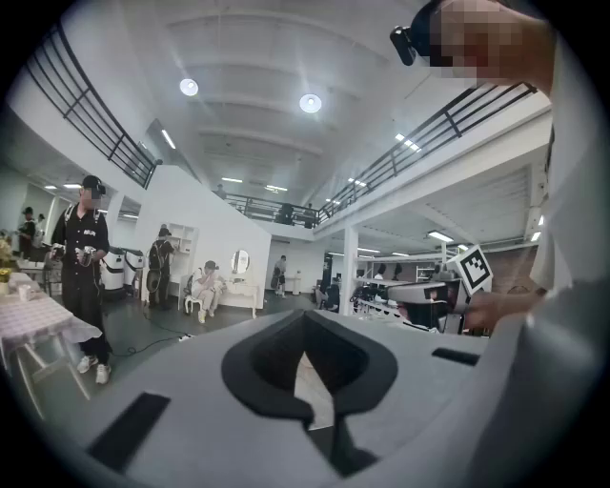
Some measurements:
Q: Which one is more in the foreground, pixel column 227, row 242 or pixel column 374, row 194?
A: Pixel column 374, row 194
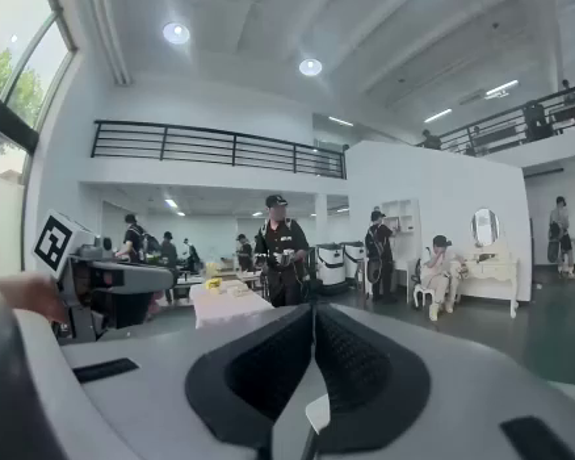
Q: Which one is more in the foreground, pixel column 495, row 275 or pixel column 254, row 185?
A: Pixel column 495, row 275
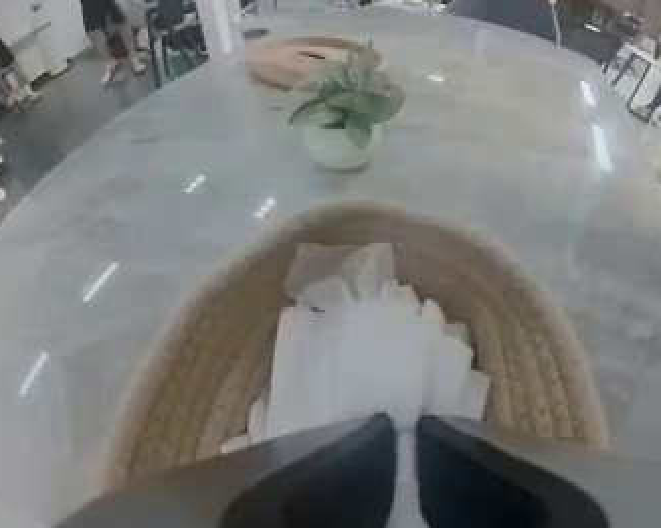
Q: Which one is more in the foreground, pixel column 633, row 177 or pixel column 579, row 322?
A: Pixel column 579, row 322
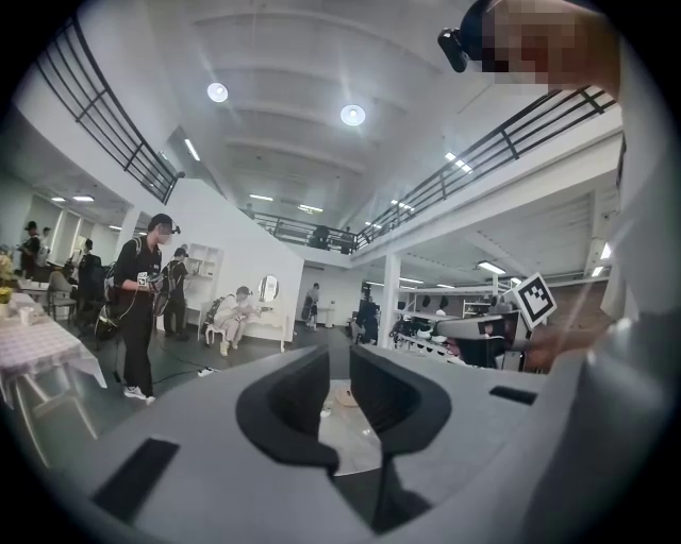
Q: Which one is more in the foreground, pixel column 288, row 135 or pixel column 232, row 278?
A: Pixel column 232, row 278
